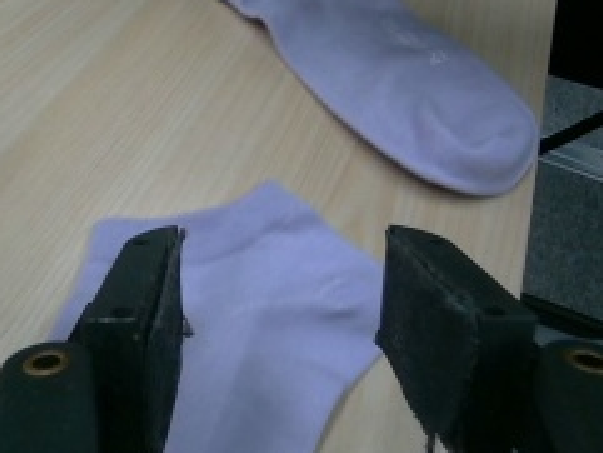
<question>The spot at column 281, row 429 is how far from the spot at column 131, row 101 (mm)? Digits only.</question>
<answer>141</answer>
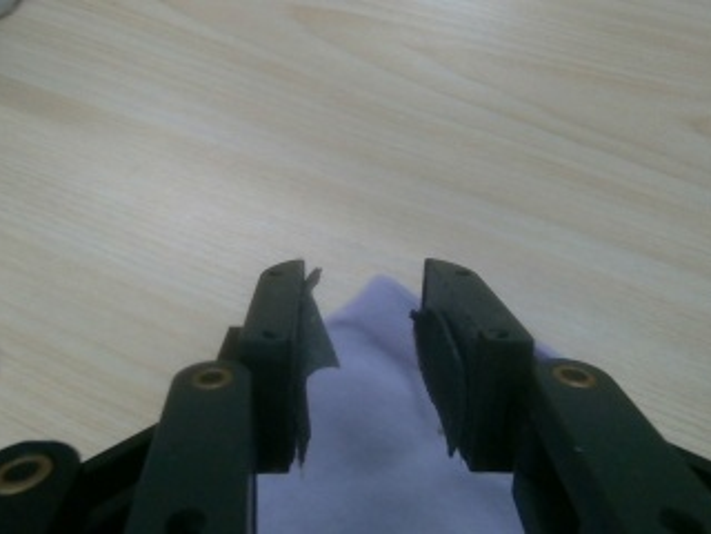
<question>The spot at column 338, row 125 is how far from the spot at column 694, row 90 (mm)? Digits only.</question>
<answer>120</answer>
